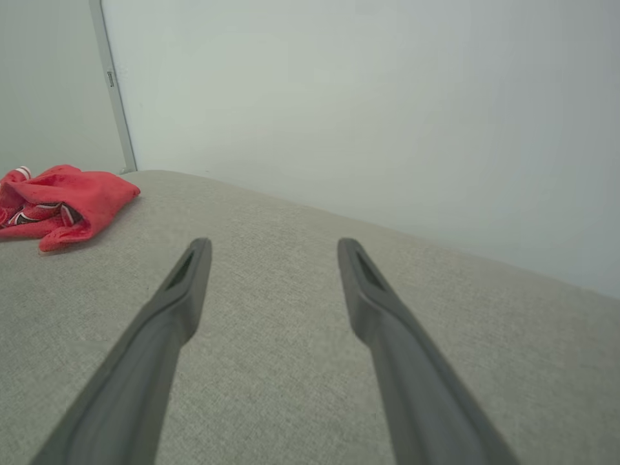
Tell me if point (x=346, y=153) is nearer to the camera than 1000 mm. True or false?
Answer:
true
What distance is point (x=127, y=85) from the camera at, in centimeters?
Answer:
Roughly 79.7 cm from the viewpoint.
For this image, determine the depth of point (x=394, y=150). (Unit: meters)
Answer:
Its depth is about 0.508 m.
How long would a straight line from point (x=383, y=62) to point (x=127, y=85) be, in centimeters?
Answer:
Estimated: 70.9 cm.
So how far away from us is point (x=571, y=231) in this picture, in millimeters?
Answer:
About 434 mm from the camera.
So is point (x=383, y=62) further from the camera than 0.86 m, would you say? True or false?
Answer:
false
